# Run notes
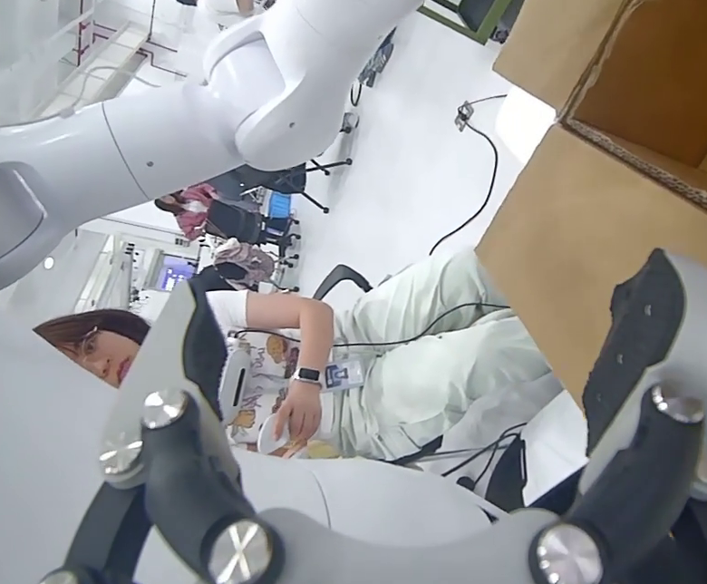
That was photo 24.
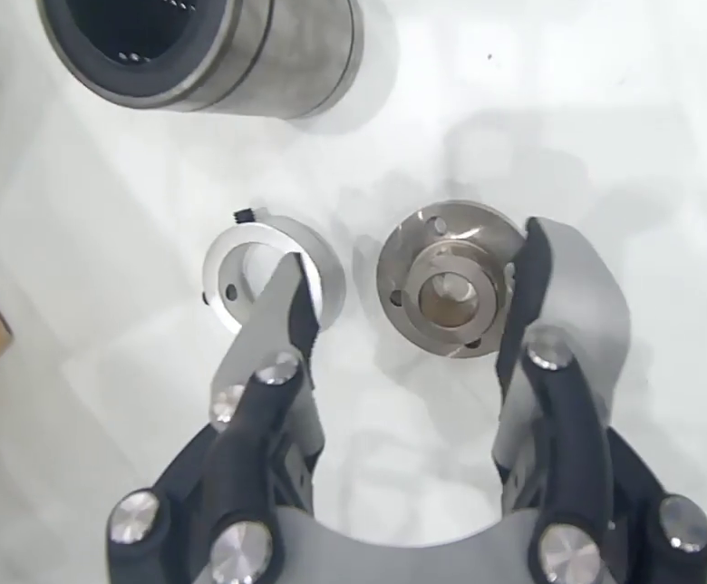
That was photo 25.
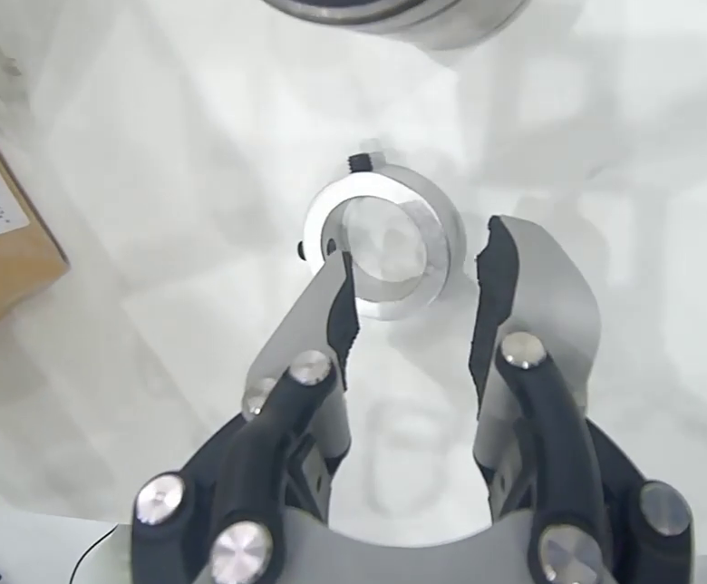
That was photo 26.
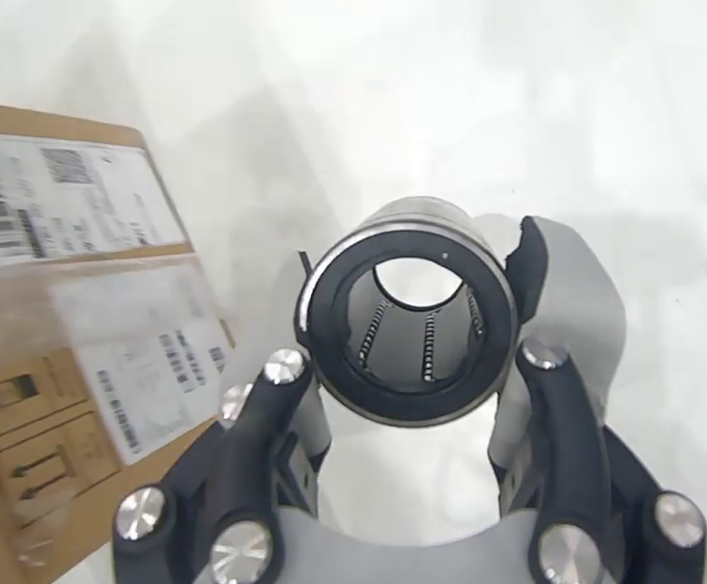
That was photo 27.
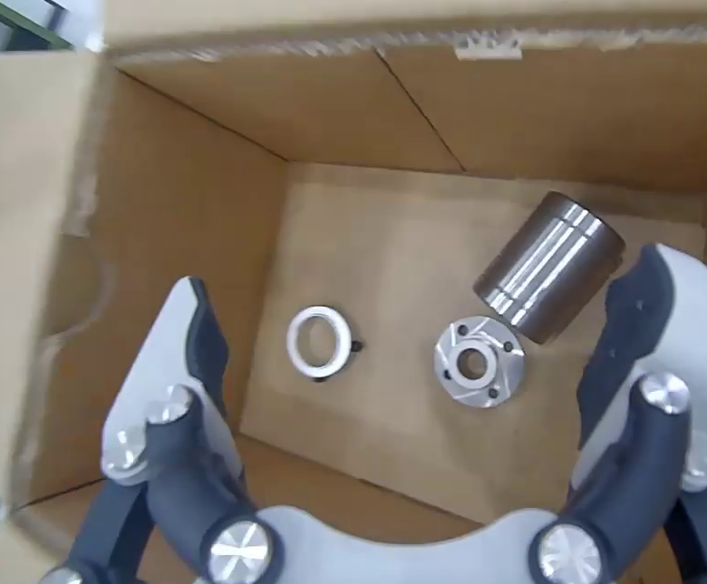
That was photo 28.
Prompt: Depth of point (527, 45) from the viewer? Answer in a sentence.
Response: From the viewpoint of this photo, point (527, 45) is 0.125 metres away.

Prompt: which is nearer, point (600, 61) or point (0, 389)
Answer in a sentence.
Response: Of point (600, 61) and point (0, 389), the lower depth value goes to point (600, 61).

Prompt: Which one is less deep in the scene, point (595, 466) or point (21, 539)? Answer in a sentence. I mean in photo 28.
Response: The nearer to the camera, of point (595, 466) and point (21, 539), is point (595, 466).

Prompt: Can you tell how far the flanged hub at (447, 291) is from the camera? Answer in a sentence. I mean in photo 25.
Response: Relative to the camera, the flanged hub at (447, 291) sits at a depth of 0.129 metres.

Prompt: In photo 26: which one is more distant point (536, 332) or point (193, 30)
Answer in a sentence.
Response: Comparing how far point (536, 332) and point (193, 30) are from the camera, the farther is point (193, 30).

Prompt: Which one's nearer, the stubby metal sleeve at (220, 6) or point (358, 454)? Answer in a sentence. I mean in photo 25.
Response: Of the stubby metal sleeve at (220, 6) and point (358, 454), the shallower in depth is the stubby metal sleeve at (220, 6).

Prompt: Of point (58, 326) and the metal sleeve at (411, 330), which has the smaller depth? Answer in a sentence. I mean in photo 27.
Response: Between point (58, 326) and the metal sleeve at (411, 330), the one that comes first in depth is the metal sleeve at (411, 330).

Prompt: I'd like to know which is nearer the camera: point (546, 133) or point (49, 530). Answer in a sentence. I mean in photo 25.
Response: From the camera's viewpoint, the closer of point (546, 133) and point (49, 530) is point (546, 133).

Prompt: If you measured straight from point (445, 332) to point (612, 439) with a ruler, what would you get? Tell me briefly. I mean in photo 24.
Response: Point (445, 332) and point (612, 439) are 0.867 metres apart.

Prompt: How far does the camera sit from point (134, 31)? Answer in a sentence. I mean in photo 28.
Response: The estimated depth of point (134, 31) from the camera is 0.197 metres.

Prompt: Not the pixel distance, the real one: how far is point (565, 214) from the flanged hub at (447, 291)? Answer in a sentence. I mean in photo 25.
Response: The estimated distance from the flanged hub at (447, 291) to point (565, 214) is 0.048 metres.

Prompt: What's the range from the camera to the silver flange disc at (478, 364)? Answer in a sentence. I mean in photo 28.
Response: From the lens, the silver flange disc at (478, 364) is about 0.268 metres away.

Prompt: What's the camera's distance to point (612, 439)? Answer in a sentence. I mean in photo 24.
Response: The estimated depth of point (612, 439) from the camera is 0.072 metres.

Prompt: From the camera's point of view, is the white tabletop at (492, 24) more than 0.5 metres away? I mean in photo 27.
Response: no

